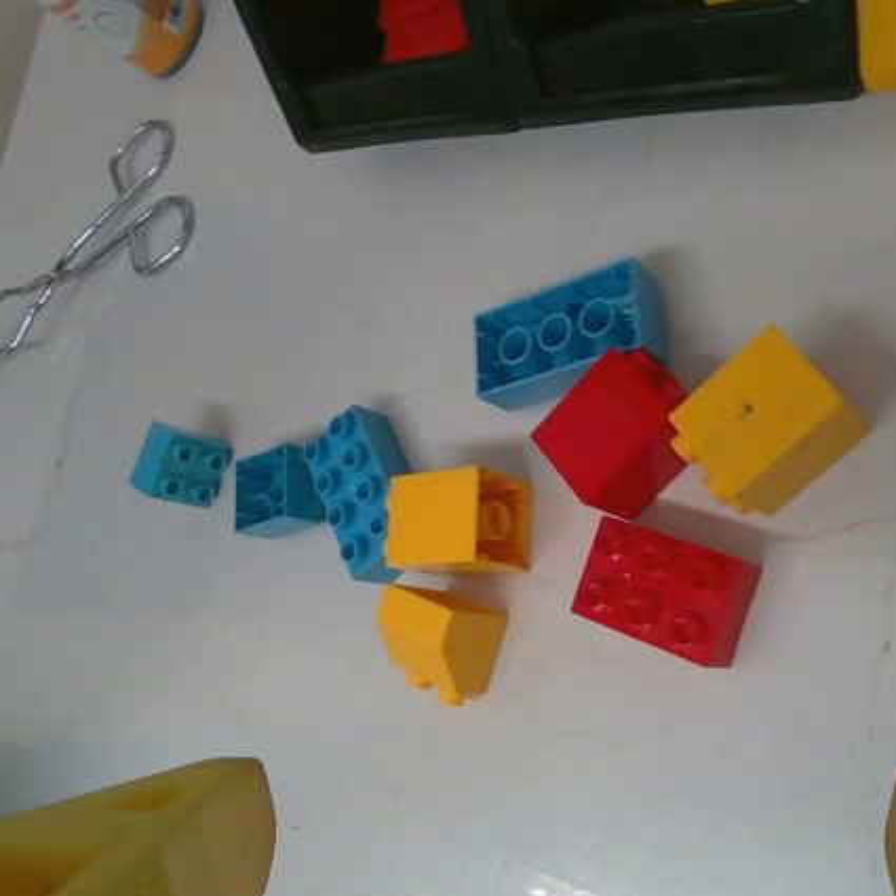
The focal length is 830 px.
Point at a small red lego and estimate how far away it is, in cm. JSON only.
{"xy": [669, 591], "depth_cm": 23.9}
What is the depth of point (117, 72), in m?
0.532
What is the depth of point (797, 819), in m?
0.227
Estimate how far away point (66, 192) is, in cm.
53.6
